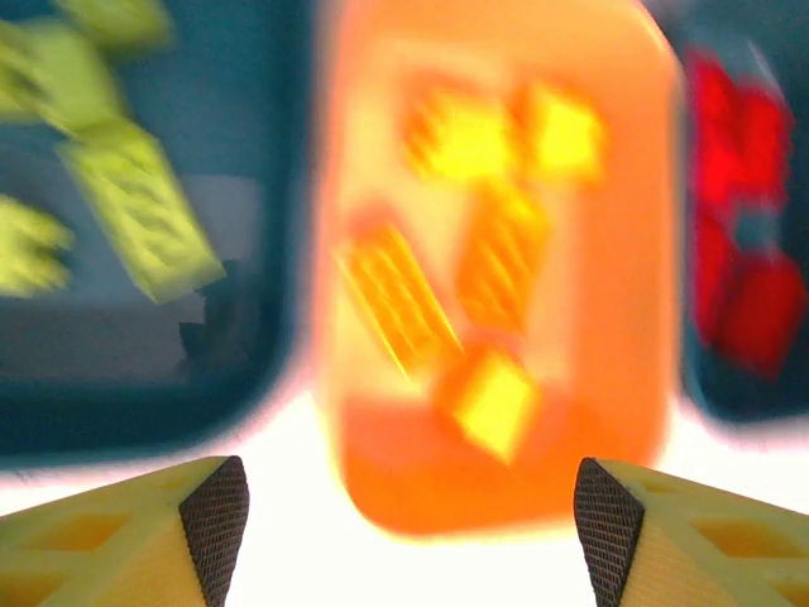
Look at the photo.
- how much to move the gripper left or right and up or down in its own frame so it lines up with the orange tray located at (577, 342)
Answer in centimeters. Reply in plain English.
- To line the gripper up with the orange tray located at (577, 342) in its own frame, it should move 9.4 cm to the right and 7.4 cm down.
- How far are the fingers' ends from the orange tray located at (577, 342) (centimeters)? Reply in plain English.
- Straight-line range from the fingertips to the orange tray located at (577, 342): 21.1 cm.
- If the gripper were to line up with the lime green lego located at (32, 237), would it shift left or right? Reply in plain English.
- From the hand's current position, the lime green lego located at (32, 237) is to the left.
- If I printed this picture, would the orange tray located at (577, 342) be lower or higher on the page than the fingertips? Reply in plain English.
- In the picture, the orange tray located at (577, 342) appears higher than the fingertips.
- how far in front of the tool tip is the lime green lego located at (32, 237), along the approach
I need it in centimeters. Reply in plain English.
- The forward offset of the lime green lego located at (32, 237) from the gripper's fingertips along the gripper's pointing direction is 10.0 cm.
